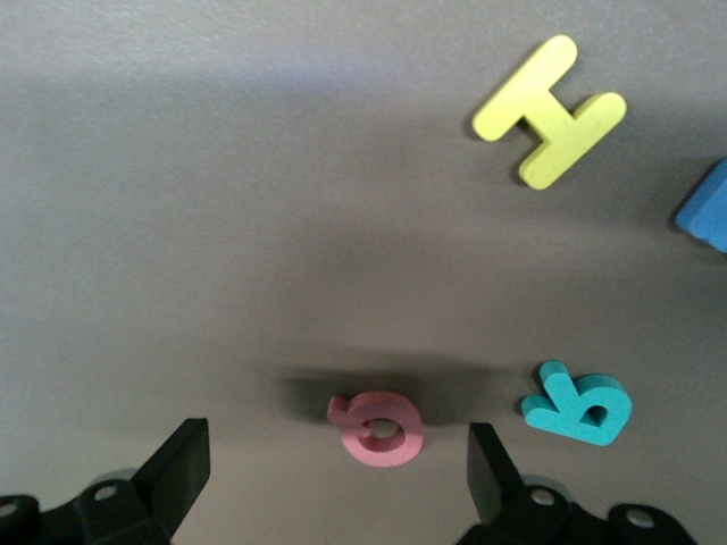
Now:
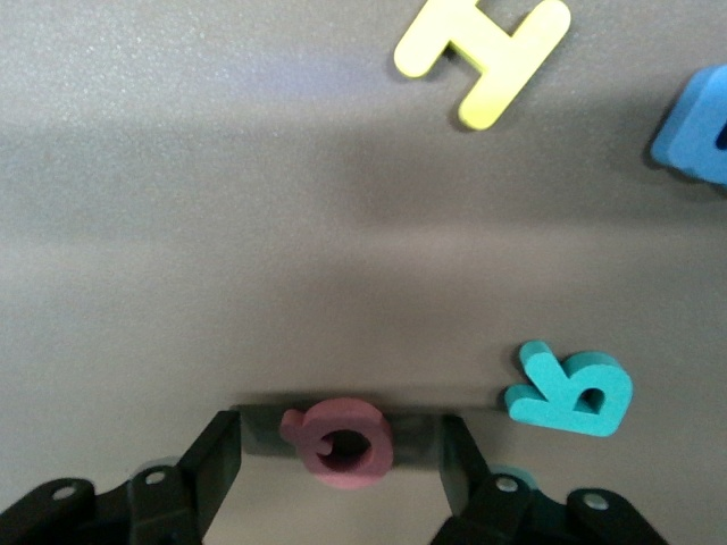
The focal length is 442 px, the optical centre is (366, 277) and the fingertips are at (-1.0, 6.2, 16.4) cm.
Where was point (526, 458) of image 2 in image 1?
[534, 455]
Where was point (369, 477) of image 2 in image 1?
[400, 458]
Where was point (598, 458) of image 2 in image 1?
[594, 461]
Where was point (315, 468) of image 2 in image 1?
[354, 447]
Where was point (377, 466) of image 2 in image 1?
[408, 450]
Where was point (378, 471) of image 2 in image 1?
[409, 454]
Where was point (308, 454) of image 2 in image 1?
[349, 435]
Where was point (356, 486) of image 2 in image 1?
[387, 464]
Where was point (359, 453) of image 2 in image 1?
[392, 437]
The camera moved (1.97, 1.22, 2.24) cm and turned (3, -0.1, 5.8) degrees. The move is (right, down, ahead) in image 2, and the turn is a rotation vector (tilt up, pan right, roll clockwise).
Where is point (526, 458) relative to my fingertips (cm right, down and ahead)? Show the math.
Same point in image 1: (534, 455)
Lens distortion: small
With the camera's turn undone = (534, 455) rotated by (-3, 0.1, -5.8) degrees = (557, 464)
Disparity in x = 557 − 526 = 31 px
Pixels from centre = 557 − 366 = 191 px
Depth = (focal length × move right − pixels from centre × move ahead) ÷ disparity = (442 × 1.97 − 191 × 2.24) ÷ 31 = (870.74 − 427.84) ÷ 31 = 442.9 ÷ 31 = 14.3 cm
Right of the camera = (x − centre x) × depth ÷ focal length = (526 − 366) × 14.3 ÷ 442 = 5.2 cm
Down from the camera = (y − centre y) × depth ÷ focal length = (458 − 277) × 14.3 ÷ 442 = 5.9 cm
Offset = (right, down, depth) − fingertips = (5.2, 5.9, 14.3) − (-1.0, 6.2, 16.4) = (6.2, -0.3, -2.1) cm
Would the fingertips close on that exact spot? no
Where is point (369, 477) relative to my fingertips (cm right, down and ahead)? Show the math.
Same point in image 1: (400, 458)
Lens distortion: small
With the camera's turn undone = (400, 458) rotated by (-3, 0.1, -5.8) degrees = (421, 481)
Disparity in x = 421 − 369 = 52 px
Pixels from centre = 421 − 366 = 55 px
Depth = (focal length × move right − pixels from centre × move ahead) ÷ disparity = (442 × 1.97 − 55 × 2.24) ÷ 52 = (870.74 − 123.2) ÷ 52 = 747.54 ÷ 52 = 14.4 cm
Right of the camera = (x − centre x) × depth ÷ focal length = (369 − 366) × 14.4 ÷ 442 = 0.1 cm
Down from the camera = (y − centre y) × depth ÷ focal length = (477 − 277) × 14.4 ÷ 442 = 6.5 cm
Offset = (right, down, depth) − fingertips = (0.1, 6.5, 14.4) − (-1.0, 6.2, 16.4) = (1.1, 0.3, -2.0) cm
Would the fingertips close on that exact spot? yes
